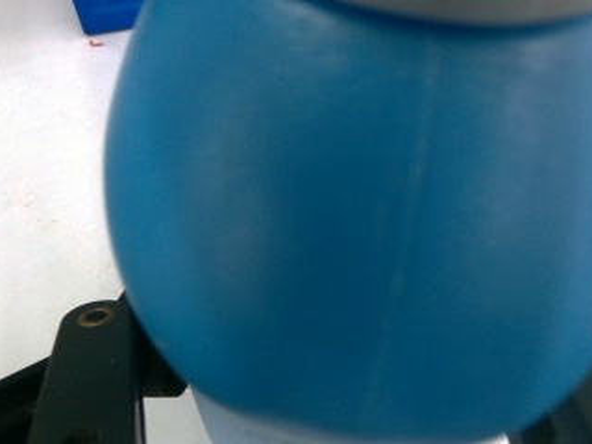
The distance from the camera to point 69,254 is 19.2 cm.
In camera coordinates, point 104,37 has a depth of 28.6 cm.
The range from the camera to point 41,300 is 17.8 cm.
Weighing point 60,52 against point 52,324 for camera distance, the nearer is point 52,324.
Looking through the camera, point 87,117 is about 24.2 cm away.
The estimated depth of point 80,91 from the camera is 25.4 cm.
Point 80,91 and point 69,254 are 12.3 cm apart.
